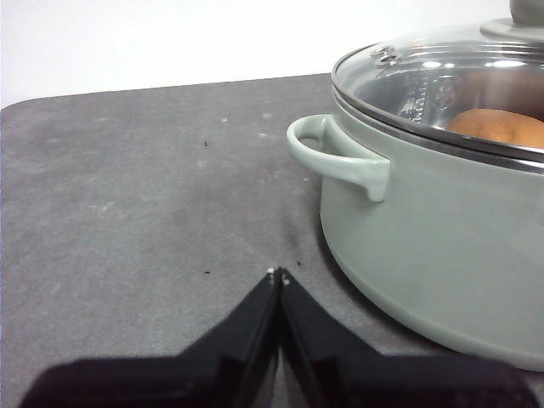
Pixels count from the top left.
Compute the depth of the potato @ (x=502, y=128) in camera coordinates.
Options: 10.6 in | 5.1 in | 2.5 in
10.6 in
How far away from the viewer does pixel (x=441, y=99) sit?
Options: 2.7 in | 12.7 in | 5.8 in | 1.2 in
12.7 in
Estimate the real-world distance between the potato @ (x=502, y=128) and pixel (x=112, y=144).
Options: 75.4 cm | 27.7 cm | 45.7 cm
45.7 cm
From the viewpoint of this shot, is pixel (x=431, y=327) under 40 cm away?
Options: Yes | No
Yes
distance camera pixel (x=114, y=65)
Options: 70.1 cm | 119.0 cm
70.1 cm
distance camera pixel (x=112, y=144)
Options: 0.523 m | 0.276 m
0.523 m
